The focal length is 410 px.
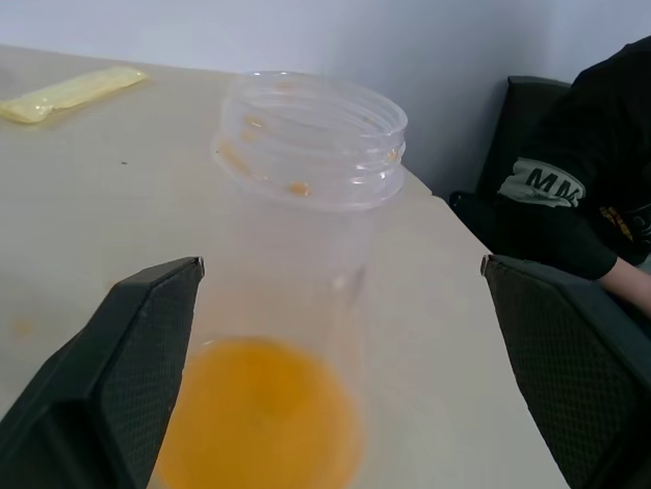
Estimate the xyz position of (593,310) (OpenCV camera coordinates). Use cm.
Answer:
(4.4, 1.1, 6.7)

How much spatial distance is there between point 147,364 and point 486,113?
3.202 feet

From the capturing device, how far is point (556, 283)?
74 millimetres

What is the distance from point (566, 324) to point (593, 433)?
17mm

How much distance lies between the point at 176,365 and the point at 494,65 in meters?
0.945

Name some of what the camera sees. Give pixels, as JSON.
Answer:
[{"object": "clear wide-mouthed jar", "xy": [305, 205]}]

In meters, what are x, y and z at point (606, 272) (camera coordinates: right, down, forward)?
(0.469, 0.046, 0.684)

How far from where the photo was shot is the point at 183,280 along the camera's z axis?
3.48 inches

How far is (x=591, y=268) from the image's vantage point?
2.243 feet

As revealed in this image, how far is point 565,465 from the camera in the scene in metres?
0.070

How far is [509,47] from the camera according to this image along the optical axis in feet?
2.761

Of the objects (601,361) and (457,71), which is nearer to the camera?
(601,361)

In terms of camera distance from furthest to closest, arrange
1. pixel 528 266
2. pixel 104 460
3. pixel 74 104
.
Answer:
pixel 74 104, pixel 528 266, pixel 104 460

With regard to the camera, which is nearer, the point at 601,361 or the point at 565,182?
the point at 601,361

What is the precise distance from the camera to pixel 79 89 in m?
0.441

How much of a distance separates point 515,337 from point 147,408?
0.239 feet

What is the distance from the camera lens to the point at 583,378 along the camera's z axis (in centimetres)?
6.5

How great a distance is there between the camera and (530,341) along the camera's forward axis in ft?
0.264
